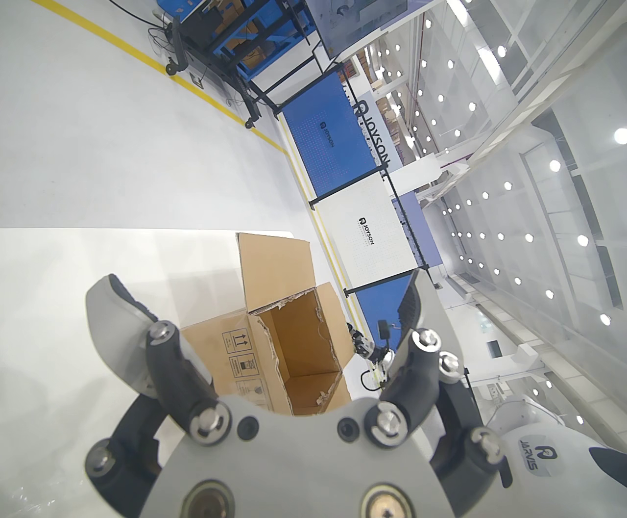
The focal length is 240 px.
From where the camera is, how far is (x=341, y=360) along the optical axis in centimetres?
62.1

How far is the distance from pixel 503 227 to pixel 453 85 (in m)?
3.403

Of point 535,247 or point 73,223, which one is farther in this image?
point 535,247

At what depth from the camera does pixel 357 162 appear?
3083mm

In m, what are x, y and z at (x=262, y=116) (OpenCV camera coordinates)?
(-0.482, -1.902, 3.000)

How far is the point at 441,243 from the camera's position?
21.149ft

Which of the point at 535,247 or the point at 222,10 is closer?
the point at 222,10

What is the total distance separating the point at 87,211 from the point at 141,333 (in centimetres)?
114.5

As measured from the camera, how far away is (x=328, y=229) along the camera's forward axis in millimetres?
3360

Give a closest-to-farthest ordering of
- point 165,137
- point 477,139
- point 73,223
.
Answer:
point 73,223 → point 165,137 → point 477,139

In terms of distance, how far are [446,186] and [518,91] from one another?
2.349m

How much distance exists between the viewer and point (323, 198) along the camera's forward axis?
10.931 ft

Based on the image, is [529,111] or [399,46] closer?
[529,111]

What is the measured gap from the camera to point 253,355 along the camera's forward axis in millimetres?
334

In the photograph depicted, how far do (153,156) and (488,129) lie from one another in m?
5.736

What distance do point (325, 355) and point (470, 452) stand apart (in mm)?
588

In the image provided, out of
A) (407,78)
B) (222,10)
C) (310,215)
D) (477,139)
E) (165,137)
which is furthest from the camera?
(407,78)

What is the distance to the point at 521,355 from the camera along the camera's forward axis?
16.074 feet

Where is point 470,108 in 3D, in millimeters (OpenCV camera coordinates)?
(3431, -3117, 4479)

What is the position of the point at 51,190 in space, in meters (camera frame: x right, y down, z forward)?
(-0.907, -0.265, 0.792)

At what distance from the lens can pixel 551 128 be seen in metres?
3.374

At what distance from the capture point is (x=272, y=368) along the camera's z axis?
12.92 inches

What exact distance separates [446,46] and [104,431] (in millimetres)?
6328
